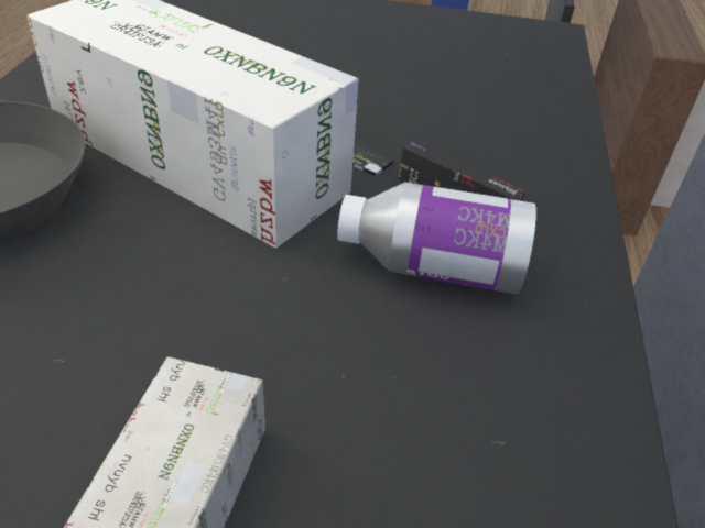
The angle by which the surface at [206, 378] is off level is 0°.
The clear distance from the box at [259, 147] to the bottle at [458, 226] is 2.9 centimeters.
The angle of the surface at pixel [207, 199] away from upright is 0°.
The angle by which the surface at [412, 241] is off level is 66°.
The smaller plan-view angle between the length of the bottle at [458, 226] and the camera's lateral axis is 11°.
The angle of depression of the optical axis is 42°.
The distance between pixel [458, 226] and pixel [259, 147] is 12.9 centimeters.
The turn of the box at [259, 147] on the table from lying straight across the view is 36°.
